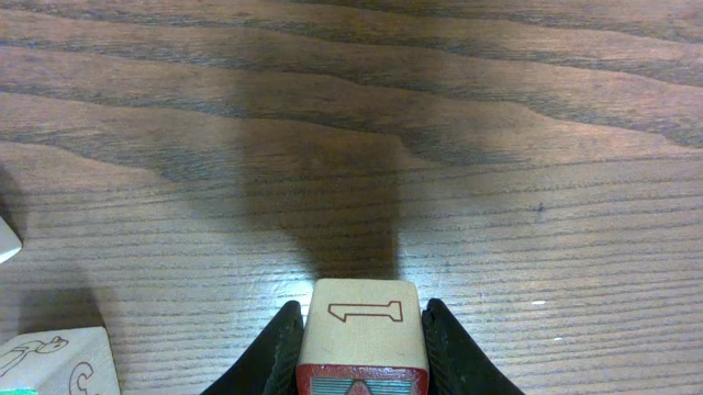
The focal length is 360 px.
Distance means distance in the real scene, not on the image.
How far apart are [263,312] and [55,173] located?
0.079 meters

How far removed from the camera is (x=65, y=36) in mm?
103

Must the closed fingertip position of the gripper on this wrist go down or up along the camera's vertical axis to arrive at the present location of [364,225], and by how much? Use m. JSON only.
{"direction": "up", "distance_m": 0.024}

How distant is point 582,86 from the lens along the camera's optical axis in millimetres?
116

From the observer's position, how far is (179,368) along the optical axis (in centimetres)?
12.6

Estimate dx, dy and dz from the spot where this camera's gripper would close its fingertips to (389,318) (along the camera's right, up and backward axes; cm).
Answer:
(0.9, 0.5, 1.0)

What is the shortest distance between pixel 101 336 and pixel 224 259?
4.9 cm

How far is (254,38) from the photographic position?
0.349 feet

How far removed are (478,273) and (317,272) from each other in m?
0.056

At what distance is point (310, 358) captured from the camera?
0.077 meters

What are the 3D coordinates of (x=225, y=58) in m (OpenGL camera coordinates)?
(-0.039, 0.042, -0.107)

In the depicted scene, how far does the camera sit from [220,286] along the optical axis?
4.77 inches

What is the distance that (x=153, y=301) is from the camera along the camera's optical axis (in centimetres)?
12.1

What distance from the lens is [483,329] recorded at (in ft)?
0.427

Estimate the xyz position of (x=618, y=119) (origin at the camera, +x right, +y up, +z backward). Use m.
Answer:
(0.089, 0.027, -0.119)

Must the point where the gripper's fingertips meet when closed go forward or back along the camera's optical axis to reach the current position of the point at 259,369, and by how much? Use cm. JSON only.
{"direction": "back", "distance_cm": 3.3}

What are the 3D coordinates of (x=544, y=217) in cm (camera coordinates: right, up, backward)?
(6.6, -0.7, -12.3)

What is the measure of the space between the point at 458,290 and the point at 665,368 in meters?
0.092

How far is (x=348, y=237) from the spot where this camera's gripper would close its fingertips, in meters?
0.032

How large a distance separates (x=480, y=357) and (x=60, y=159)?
12.9 centimetres

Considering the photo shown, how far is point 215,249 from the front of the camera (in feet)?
0.389

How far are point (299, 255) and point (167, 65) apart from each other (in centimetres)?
7.2
